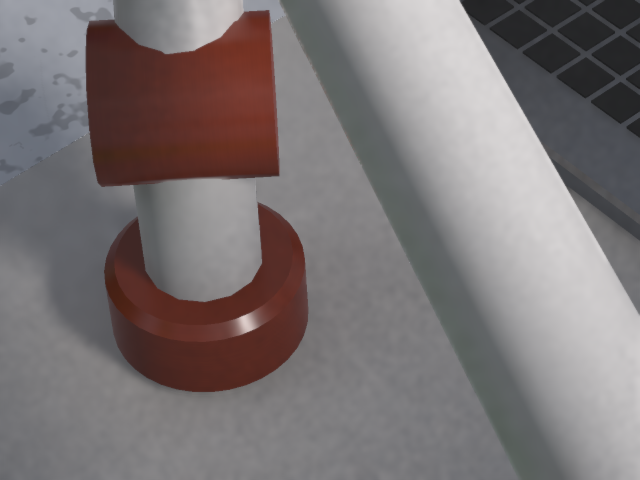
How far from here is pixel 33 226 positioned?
0.83 meters

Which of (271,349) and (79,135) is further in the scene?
(79,135)

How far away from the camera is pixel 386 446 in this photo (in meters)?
0.75

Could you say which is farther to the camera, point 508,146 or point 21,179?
point 21,179

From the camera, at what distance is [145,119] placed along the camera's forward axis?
27.02 inches

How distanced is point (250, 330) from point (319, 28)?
0.21m

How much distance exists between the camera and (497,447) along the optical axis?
74.9 centimetres

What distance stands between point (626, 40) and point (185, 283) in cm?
22.5

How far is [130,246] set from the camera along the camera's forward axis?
772 mm

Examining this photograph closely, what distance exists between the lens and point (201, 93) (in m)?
0.69

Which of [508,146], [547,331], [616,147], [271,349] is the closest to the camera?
[547,331]

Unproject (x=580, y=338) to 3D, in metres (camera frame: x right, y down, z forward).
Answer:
(0.057, 0.021, 0.481)

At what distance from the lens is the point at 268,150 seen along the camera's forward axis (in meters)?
0.69

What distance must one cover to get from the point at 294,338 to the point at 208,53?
0.420 feet

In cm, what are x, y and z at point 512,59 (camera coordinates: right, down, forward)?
(7.5, -7.1, 86.4)

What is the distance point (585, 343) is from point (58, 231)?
38.1cm

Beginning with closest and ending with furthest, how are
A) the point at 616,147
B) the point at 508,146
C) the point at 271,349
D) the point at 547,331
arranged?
the point at 547,331 < the point at 508,146 < the point at 271,349 < the point at 616,147

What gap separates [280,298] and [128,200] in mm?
107

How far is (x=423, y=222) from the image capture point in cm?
51.3

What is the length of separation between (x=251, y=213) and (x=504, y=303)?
0.26 metres

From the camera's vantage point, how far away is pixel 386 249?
2.670 feet

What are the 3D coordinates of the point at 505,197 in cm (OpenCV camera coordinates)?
(4.3, -1.0, 50.5)

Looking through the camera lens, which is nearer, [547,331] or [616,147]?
[547,331]
